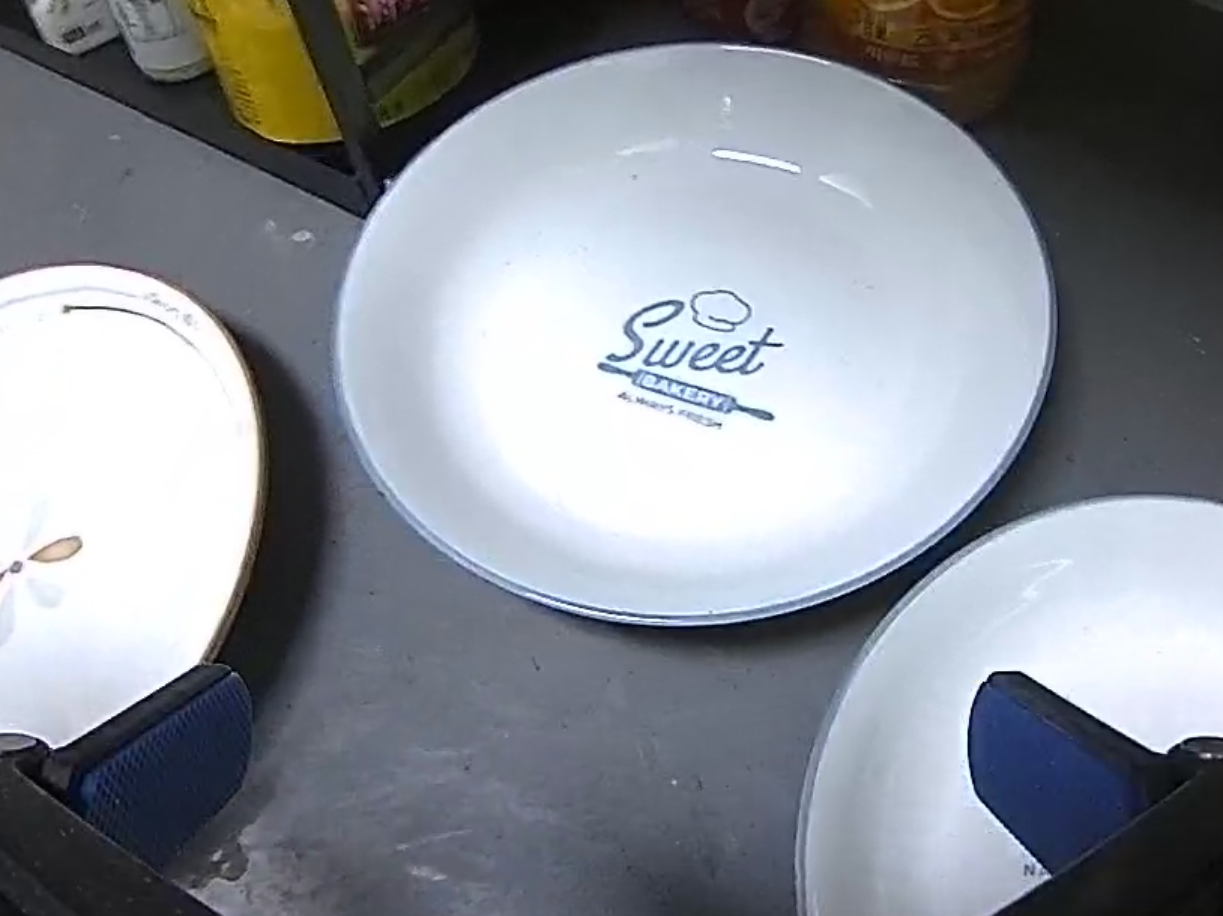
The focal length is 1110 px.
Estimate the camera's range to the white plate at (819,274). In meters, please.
0.323 m.
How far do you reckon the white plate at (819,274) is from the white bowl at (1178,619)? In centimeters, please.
It's about 14.5 cm.
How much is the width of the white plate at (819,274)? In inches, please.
Around 7.8 in across.
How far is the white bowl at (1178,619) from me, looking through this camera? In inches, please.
9.6 in from the camera.
